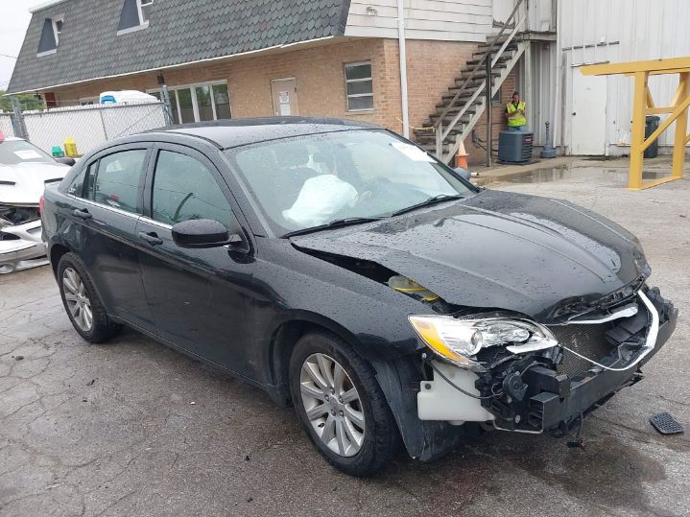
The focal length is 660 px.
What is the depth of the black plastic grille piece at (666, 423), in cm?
355.7
